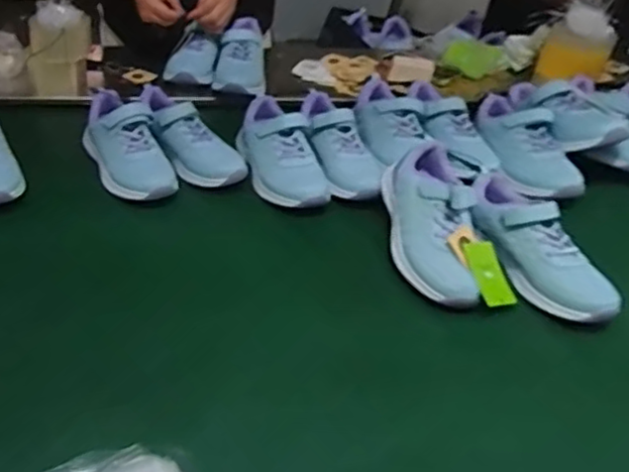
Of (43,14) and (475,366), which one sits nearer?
(475,366)

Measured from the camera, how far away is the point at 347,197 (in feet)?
3.052

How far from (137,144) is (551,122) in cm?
62.8

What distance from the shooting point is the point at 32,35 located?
1.017 metres

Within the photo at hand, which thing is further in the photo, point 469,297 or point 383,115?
point 383,115

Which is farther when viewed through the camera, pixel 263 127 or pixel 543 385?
pixel 263 127

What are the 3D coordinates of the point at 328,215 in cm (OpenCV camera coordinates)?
(1.4, -3.0, 91.8)

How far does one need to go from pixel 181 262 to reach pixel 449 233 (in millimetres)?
326

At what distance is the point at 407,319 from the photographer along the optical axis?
790 millimetres

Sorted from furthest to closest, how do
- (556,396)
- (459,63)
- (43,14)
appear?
1. (459,63)
2. (43,14)
3. (556,396)

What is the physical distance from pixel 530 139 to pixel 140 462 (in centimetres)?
78.4

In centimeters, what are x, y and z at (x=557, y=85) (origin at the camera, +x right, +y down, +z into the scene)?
(37.5, -24.4, 112.4)

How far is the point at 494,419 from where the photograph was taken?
28.28 inches

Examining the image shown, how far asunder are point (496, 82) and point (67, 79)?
2.731ft

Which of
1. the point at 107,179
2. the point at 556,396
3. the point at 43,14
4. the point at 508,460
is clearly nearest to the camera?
the point at 508,460

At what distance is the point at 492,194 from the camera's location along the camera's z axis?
3.059 feet

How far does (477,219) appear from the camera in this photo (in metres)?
0.882

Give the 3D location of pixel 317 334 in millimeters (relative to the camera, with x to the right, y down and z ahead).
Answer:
(-1, 109, 743)

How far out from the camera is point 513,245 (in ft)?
2.838

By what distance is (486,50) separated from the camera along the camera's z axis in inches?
54.30

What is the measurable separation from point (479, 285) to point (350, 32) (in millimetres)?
970

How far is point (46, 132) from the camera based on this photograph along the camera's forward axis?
1.004 m

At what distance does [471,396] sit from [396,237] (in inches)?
8.52
